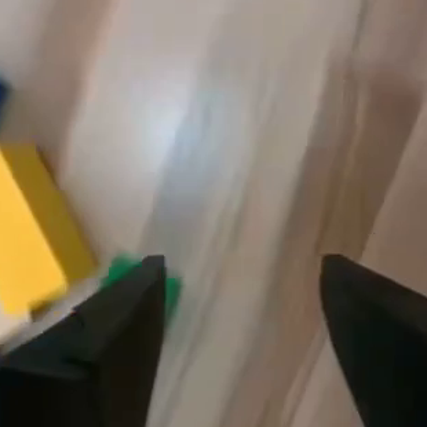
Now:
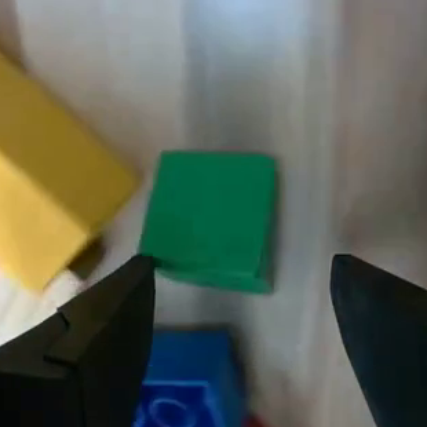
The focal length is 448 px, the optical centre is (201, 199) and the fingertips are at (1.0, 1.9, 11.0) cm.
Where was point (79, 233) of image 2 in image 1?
[62, 282]
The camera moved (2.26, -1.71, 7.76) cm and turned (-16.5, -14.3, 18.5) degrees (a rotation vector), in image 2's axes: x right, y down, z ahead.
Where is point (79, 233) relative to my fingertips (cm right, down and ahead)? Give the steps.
Same point in image 1: (62, 282)
Lens distortion: small
With the camera's turn undone = (62, 282) rotated by (16.5, 14.3, -18.5) degrees = (189, 173)
Parallax in x = 189 - 79 = 110 px
Pixels from centre = 189 - 201 = -12 px
Depth = (focal length · move right - pixels from centre · move ahead) / parallax = (448 · 2.26 - (-12) · 7.76) / 110 = (1012.48 - (-93.12)) / 110 = 1105.6 / 110 = 10.1 cm
Right of the camera = (x - centre x) · depth / focal length = (79 - 201) · 10.1 / 448 = -2.8 cm
Down from the camera = (y - centre y) · depth / focal length = (233 - 199) · 10.1 / 448 = 0.8 cm
From the fingertips = (right, down, depth) - fingertips = (-2.8, 0.8, 10.1) - (1.0, 1.9, 11.0) = (-3.8, -1.1, -0.9) cm
Is that point where the fingertips would close? maybe
